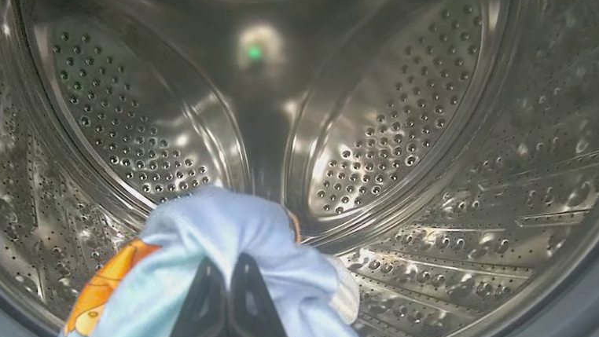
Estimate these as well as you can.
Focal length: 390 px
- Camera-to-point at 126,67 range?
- 379 mm.
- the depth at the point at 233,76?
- 380 mm.
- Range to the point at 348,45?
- 388 mm.
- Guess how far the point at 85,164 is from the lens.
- 393 mm.
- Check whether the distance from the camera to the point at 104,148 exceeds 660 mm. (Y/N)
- N.
